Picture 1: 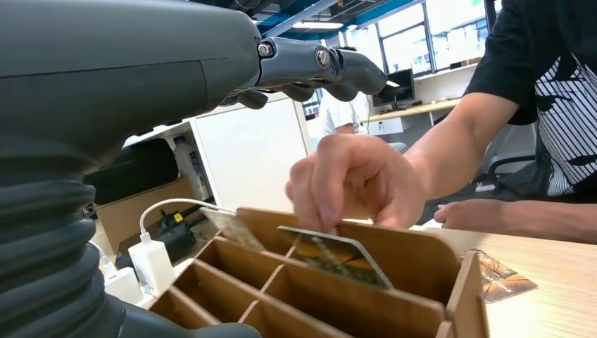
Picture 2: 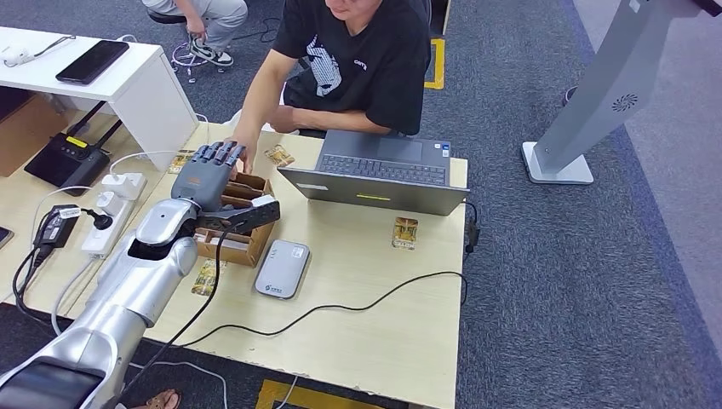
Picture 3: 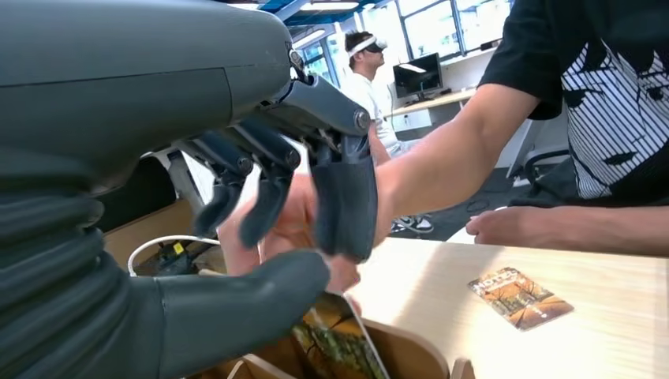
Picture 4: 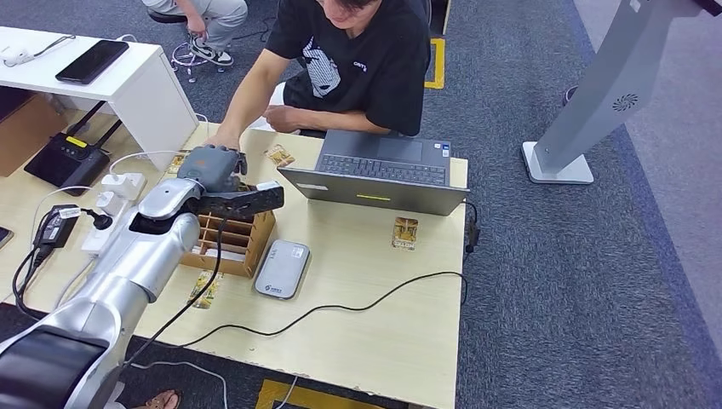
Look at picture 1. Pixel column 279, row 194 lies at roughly 47.4 cm from the camera.
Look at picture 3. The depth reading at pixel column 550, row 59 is 39.6 cm.
